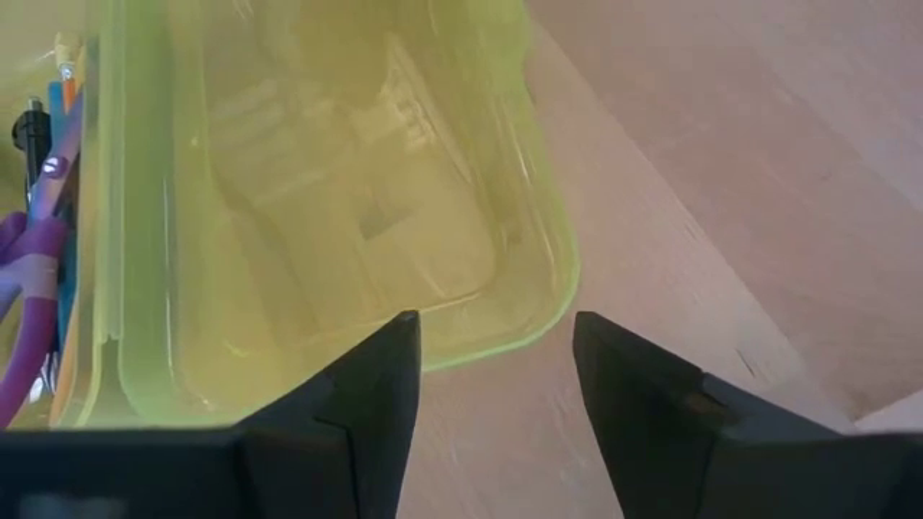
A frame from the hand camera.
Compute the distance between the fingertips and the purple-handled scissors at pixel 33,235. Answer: about 0.190 m
